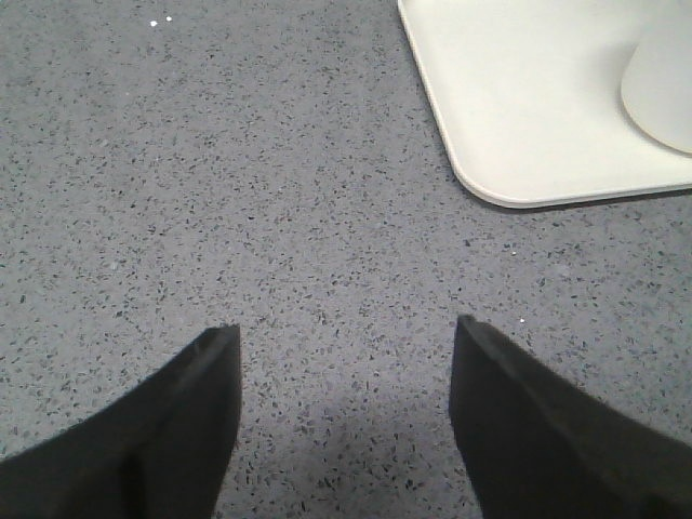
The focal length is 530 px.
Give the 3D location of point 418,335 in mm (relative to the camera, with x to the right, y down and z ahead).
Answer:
(34, 47, 247)

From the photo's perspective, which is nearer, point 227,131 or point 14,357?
point 14,357

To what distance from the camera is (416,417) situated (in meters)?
0.226

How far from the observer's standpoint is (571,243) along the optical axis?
27.7 centimetres

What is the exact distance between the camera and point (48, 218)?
28.4cm

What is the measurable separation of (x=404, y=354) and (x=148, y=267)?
0.134 m

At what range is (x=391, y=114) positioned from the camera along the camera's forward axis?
0.332 metres

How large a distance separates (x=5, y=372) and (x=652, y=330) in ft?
0.966

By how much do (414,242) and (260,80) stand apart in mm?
158

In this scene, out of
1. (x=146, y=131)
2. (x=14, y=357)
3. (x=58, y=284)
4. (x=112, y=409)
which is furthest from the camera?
(x=146, y=131)

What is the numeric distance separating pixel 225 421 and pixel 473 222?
0.208 m

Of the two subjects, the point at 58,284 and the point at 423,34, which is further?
the point at 423,34

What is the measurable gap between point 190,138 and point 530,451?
281 millimetres

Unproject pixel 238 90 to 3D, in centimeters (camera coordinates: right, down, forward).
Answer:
(-7.0, -9.4, 34.4)

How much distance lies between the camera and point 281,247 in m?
0.275

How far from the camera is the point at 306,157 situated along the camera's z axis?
31.1 centimetres

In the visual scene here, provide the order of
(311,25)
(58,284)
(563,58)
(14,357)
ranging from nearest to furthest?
(14,357), (58,284), (563,58), (311,25)

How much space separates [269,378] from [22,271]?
0.454 ft

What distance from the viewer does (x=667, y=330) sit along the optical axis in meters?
0.250

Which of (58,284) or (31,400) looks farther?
(58,284)

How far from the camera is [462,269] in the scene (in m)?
0.268

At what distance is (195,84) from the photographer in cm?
34.7

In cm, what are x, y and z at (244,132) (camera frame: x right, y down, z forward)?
(-6.2, -6.3, 32.2)
